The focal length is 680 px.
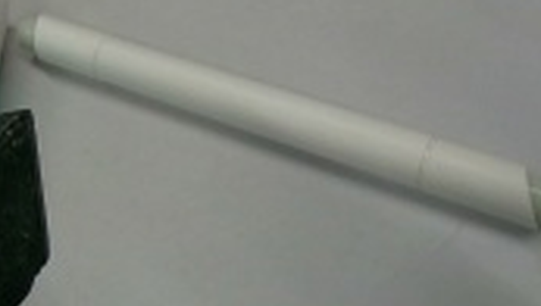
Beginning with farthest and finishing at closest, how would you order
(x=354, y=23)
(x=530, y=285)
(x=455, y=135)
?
1. (x=354, y=23)
2. (x=455, y=135)
3. (x=530, y=285)

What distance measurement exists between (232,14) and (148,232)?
6.9 cm

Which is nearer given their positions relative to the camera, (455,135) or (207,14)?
(455,135)

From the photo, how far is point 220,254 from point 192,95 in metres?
0.042

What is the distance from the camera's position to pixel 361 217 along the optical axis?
15.8 centimetres

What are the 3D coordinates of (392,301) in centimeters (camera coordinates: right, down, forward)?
(2.6, 3.1, 14.8)

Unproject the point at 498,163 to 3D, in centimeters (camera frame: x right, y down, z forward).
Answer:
(5.1, 0.2, 14.9)

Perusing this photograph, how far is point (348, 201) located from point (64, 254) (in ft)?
0.221

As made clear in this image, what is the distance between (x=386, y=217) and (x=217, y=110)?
0.050m

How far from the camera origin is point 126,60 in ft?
0.589

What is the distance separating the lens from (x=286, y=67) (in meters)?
0.183

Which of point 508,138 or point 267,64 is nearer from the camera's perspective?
point 508,138

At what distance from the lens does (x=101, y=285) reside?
0.521ft

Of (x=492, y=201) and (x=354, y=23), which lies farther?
(x=354, y=23)

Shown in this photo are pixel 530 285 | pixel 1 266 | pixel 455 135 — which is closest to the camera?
pixel 1 266

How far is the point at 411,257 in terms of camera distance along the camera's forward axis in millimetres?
152

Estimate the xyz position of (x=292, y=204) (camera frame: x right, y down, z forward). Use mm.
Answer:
(5, 12, 162)

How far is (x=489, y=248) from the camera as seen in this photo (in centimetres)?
15.0

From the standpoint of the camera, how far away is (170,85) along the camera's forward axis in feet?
0.580

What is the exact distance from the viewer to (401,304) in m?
0.147

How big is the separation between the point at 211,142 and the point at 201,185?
12 millimetres

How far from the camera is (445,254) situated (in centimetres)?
15.1

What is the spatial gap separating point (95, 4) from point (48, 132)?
0.046 meters
